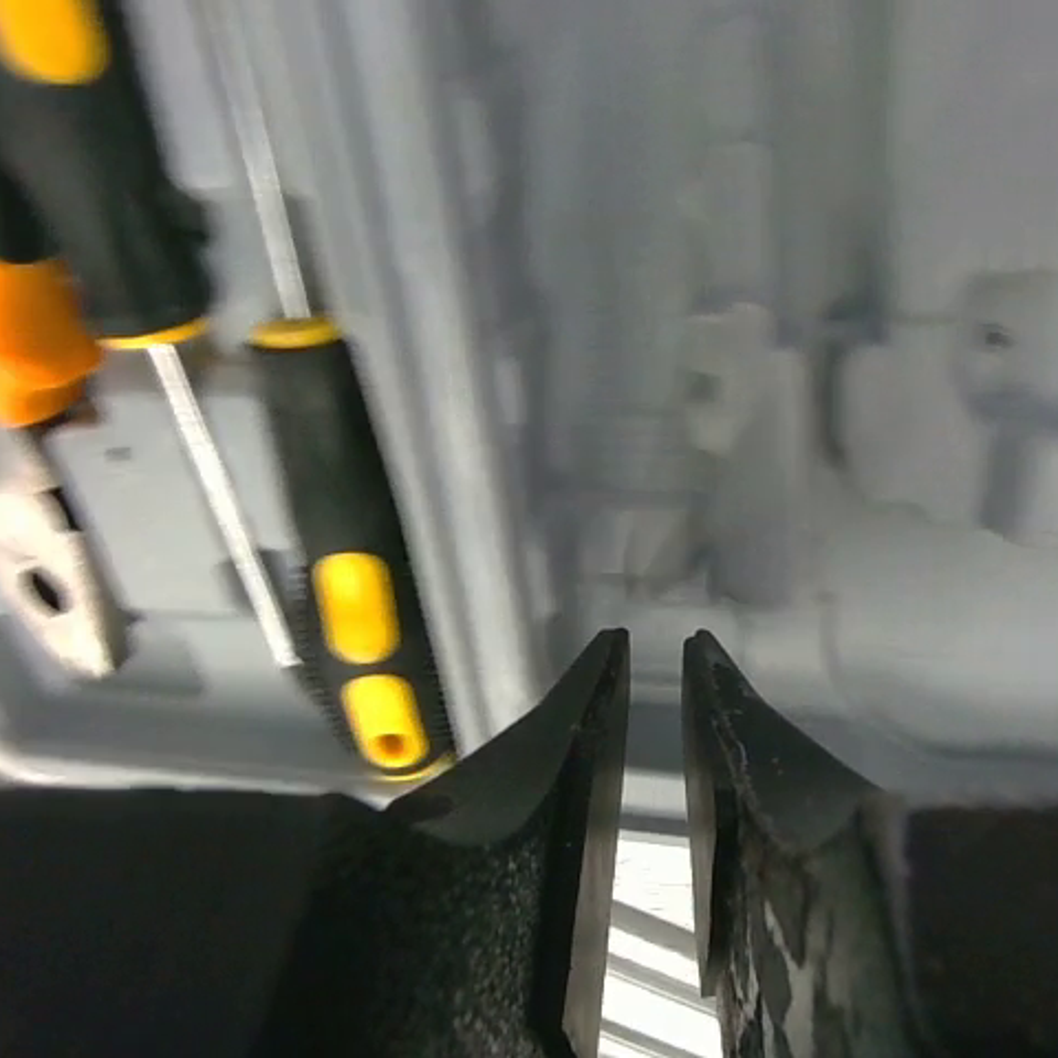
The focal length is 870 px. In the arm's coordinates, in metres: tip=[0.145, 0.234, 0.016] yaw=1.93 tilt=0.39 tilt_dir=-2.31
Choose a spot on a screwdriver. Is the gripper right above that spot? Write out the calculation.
Screwdriver: pixel (364, 640)
Spot straight below the gripper: (659, 629)
Gap right in the image ≈ -0.046 m
Gap up in the image ≈ 0.006 m
Image right, in the arm's axes = (cos(yaw), sin(yaw)) = (cos(1.93), sin(1.93)) = (-0.352, 0.936)
Image up, in the arm's axes = (-sin(yaw), cos(yaw)) = (-0.936, -0.352)
Move = gap right × image right + gap up × image up = -0.046 × (-0.352, 0.936) + 0.006 × (-0.936, -0.352) = (0.011, -0.045) m
New position = tip + move = (0.145, 0.234) + (0.011, -0.045) = (0.156, 0.189) m
Distance to move = √(0.011² + (-0.045)²) = 0.046 m
Lined up (within 0.02 m)? 0.046 ≥ 0.02, so no
